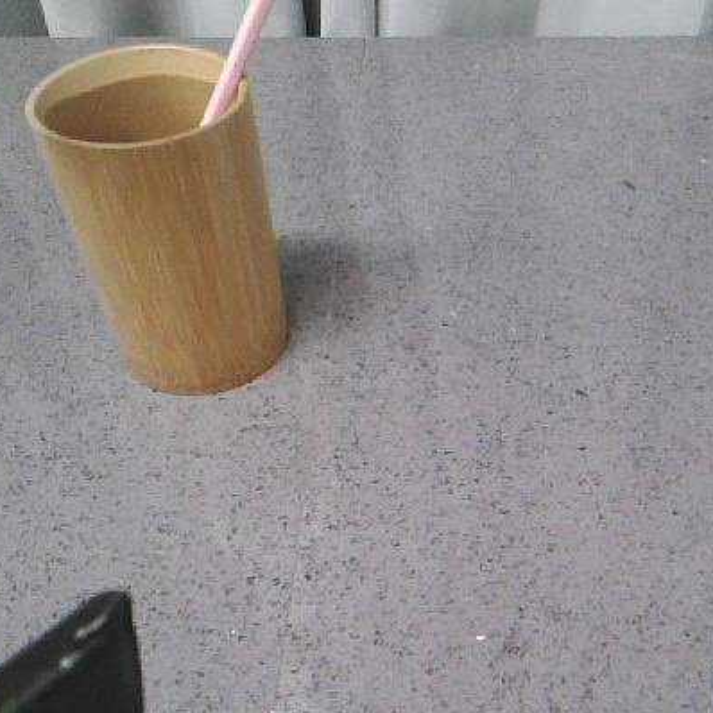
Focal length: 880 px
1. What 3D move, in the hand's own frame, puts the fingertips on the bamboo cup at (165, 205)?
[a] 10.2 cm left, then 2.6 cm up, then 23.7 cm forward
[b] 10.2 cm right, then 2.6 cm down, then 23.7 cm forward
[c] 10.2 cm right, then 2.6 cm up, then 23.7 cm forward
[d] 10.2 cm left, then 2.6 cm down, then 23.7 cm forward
a
